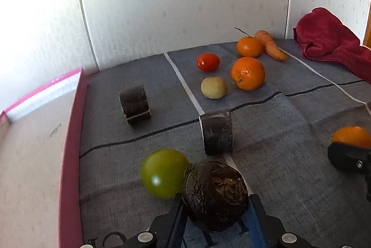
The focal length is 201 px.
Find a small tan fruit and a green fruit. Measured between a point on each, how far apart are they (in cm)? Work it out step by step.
Small tan fruit: at (214, 86), depth ≈ 20.3 cm
Green fruit: at (164, 173), depth ≈ 11.6 cm
Gap in the image plane ≈ 8.3 cm
Depth gap = 20.3 − 11.6 = 8.7 cm
Distance = √(gap in the image plane² + depth gap²) = √(8.3² + 8.7²) = 12.0 cm
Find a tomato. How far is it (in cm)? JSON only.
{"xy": [208, 62], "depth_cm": 25.1}
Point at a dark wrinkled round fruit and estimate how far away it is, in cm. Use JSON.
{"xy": [214, 186], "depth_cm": 10.3}
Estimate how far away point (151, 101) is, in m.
0.22
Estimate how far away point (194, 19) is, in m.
0.30
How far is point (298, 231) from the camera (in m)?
0.11
